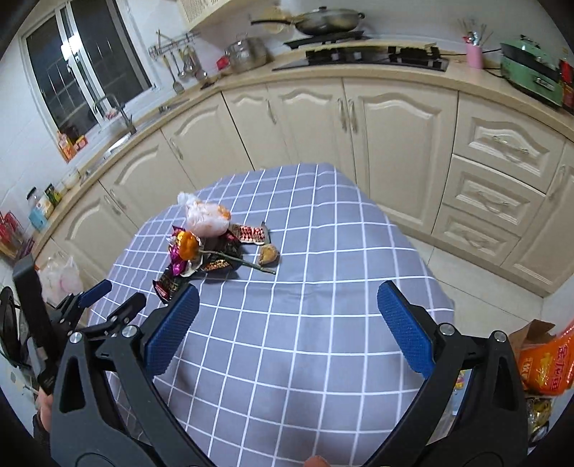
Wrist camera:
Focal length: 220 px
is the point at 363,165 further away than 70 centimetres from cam yes
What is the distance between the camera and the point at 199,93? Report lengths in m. approx. 1.136 metres
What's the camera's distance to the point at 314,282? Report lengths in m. approx. 0.231 metres
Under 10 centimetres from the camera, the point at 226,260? no
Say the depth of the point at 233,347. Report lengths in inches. approx. 8.0 inches
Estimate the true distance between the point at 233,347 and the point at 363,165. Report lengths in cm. approx. 88.3 centimetres
